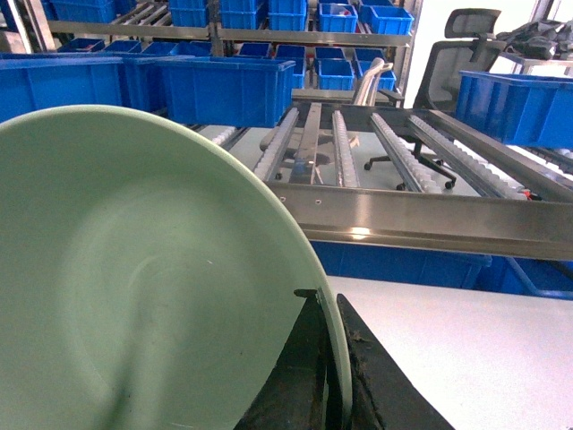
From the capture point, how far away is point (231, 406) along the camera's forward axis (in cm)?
11.8

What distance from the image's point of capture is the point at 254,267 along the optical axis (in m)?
0.105

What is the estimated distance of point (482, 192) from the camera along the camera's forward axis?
763 mm

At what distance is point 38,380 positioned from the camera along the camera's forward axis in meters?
0.119

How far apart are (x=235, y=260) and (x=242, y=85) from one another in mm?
948

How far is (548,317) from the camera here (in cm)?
59.8

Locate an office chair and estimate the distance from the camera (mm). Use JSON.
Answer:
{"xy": [457, 46], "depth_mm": 1741}

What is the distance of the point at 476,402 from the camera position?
1.536 feet

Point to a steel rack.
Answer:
(135, 30)

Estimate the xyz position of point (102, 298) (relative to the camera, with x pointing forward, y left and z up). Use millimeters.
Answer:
(125, 67, -27)

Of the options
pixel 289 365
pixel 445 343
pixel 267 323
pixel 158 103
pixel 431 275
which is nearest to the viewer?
pixel 289 365

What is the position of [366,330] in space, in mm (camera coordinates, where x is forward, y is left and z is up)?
(80, -16, -24)

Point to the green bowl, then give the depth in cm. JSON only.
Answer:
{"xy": [135, 287], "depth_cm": 12.6}

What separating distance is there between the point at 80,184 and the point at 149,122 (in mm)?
49

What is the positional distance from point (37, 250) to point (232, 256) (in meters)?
0.063

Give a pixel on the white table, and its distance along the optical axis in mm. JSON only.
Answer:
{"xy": [483, 350], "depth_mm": 536}

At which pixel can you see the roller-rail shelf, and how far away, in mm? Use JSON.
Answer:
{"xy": [403, 152], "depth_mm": 872}

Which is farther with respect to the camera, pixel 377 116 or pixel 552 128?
pixel 377 116

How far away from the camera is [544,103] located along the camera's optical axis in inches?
36.54

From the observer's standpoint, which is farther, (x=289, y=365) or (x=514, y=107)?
(x=514, y=107)

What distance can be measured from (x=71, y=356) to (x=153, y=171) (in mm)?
76

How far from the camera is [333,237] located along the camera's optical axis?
1.966 ft
